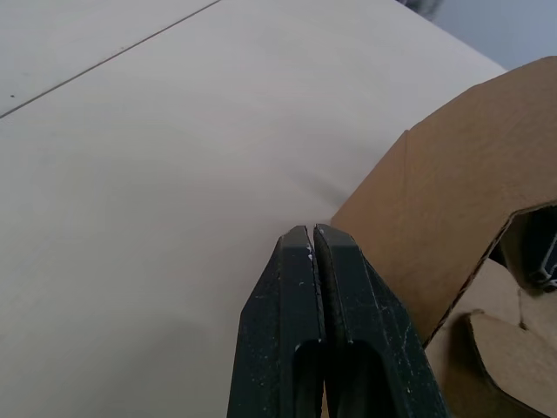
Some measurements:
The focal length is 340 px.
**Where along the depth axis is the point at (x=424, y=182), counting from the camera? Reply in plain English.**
9.8 centimeters.

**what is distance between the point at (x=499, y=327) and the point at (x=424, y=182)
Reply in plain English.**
Looks like 8.7 centimeters.

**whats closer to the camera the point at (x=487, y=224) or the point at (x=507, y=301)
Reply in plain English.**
The point at (x=487, y=224) is closer to the camera.

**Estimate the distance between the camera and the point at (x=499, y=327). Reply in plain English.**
I'd estimate 14.0 centimeters.

